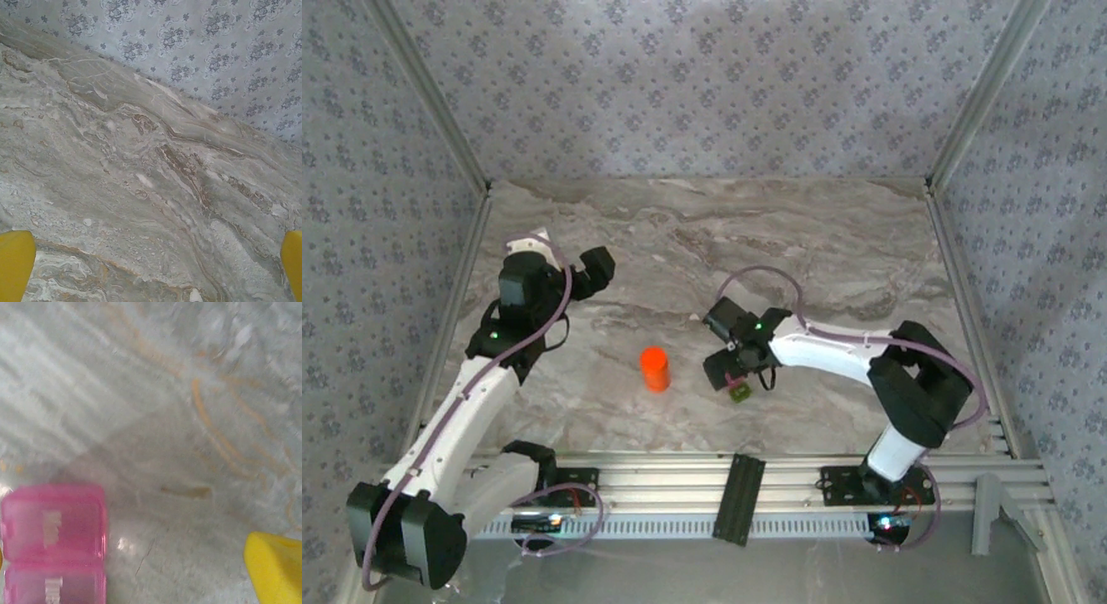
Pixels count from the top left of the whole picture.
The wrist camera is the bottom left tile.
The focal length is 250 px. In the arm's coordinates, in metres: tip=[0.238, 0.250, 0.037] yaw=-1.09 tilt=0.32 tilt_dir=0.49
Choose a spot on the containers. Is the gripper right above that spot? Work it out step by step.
Containers: at (53, 543)
Spot straight below the gripper: (122, 522)
Offset right in the image ≈ -0.027 m
Offset up in the image ≈ 0.000 m
Image right, in the arm's axes = (cos(yaw), sin(yaw)) = (cos(-1.09), sin(-1.09)) = (0.462, -0.887)
Image up, in the arm's axes = (-sin(yaw), cos(yaw)) = (0.887, 0.462)
Move = offset right × image right + offset up × image up = -0.027 × (0.462, -0.887) + 0.000 × (0.887, 0.462) = (-0.012, 0.024) m
Target = tip + move = (0.238, 0.250) + (-0.012, 0.024) = (0.226, 0.274) m
Length of the move = √((-0.012)² + 0.024²) = 0.027 m
Lined up (within 0.02 m)? 0.027 ≥ 0.02, so no
